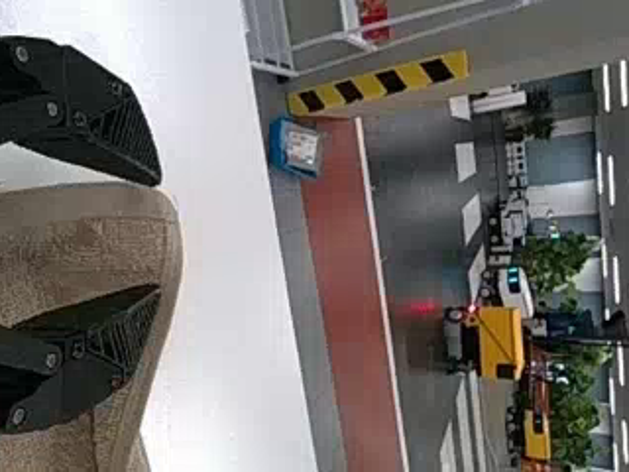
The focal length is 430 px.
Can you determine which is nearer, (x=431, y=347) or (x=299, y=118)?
(x=299, y=118)

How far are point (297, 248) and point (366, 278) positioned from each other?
885 millimetres

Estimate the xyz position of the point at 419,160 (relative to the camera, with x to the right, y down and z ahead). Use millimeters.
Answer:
(1035, -748, 4206)

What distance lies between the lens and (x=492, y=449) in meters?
6.676

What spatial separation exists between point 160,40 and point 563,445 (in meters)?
10.453

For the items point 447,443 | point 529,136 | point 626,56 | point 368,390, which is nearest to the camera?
point 626,56

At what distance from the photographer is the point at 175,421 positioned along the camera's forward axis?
27.2 centimetres

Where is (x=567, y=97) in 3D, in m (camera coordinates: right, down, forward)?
(7.438, -4.090, 12.516)

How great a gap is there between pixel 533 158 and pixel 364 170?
505.37 inches

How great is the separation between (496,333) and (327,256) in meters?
3.000

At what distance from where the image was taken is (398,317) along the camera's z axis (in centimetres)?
325.7

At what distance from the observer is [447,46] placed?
161.4 centimetres

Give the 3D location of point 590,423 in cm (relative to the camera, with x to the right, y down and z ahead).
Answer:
(571.6, 388.9, 881.9)

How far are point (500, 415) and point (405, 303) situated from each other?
18.611ft

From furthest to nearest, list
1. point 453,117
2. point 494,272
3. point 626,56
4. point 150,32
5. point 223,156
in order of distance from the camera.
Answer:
point 494,272 → point 453,117 → point 626,56 → point 223,156 → point 150,32

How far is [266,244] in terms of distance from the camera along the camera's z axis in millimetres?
366

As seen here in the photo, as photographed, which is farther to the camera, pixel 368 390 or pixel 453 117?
pixel 453 117

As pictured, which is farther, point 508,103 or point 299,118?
point 508,103

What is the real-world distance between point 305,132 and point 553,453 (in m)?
9.316

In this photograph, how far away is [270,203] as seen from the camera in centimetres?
37.4

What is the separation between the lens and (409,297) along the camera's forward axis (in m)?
3.583

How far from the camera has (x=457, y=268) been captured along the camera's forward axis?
5.529 meters

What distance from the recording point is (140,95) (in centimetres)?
26.1
